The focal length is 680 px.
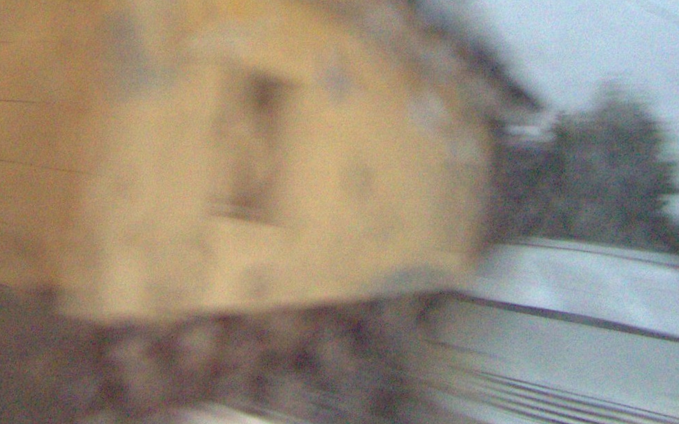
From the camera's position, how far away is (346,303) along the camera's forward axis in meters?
5.97

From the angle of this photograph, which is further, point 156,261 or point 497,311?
point 497,311

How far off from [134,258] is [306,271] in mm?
1814

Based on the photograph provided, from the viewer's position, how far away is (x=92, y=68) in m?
3.09

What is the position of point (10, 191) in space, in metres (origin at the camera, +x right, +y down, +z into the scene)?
(-1.43, -0.09, 2.85)

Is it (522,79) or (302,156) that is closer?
(302,156)

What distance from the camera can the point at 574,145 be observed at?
35.5 ft

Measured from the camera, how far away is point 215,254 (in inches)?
163

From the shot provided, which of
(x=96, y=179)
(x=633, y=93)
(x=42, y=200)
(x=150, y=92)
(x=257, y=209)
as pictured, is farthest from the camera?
(x=633, y=93)

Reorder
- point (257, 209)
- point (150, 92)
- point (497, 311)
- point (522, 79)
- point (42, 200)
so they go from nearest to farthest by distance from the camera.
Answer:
point (42, 200) → point (150, 92) → point (497, 311) → point (257, 209) → point (522, 79)

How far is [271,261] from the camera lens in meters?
4.74

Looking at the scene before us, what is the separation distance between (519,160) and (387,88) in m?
5.39

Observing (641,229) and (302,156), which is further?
(641,229)

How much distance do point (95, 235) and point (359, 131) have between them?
3.00m

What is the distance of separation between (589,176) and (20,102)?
27.3 feet

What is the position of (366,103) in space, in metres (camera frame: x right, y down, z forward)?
(0.23, -0.91, 5.90)

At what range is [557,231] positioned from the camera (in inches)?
385

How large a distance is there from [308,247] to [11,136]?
106 inches

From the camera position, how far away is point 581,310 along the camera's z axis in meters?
4.27

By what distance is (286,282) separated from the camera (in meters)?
4.96

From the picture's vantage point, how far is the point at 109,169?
11.0 feet

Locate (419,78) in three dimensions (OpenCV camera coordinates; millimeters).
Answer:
(815, -1322, 7072)

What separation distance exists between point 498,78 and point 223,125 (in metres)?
5.20
